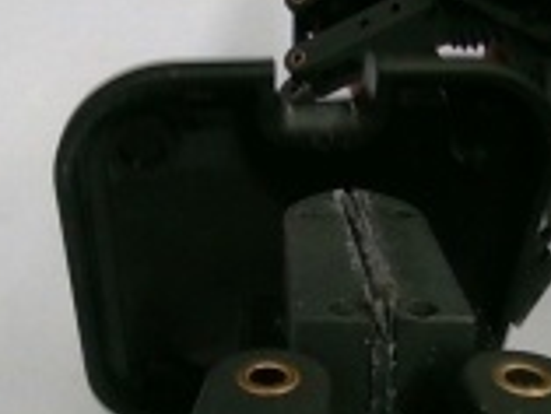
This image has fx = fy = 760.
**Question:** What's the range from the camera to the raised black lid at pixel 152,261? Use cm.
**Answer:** It's 11.7 cm away.

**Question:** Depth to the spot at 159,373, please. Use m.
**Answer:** 0.116 m or so.

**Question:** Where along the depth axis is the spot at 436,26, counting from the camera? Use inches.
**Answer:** It's 9.3 in away.

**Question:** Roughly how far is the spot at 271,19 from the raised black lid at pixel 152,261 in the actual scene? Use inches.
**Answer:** Roughly 10.4 in in a straight line.

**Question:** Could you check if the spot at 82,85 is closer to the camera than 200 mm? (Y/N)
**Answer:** N.

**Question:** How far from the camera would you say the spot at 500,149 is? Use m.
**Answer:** About 0.110 m.

